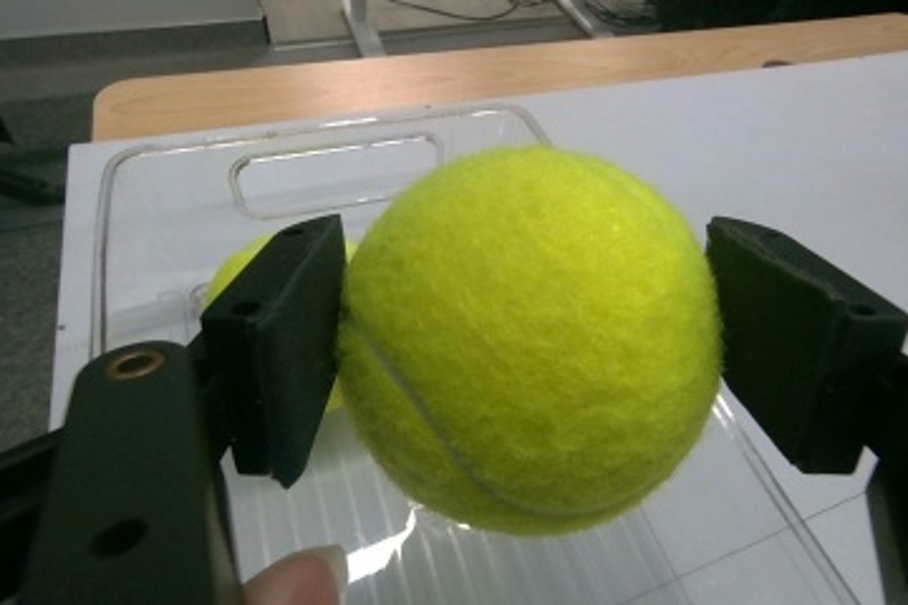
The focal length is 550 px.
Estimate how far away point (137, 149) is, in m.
0.188
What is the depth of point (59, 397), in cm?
20.5
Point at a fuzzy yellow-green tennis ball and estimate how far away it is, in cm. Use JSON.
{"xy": [528, 339], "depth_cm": 8.1}
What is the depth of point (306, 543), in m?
0.176
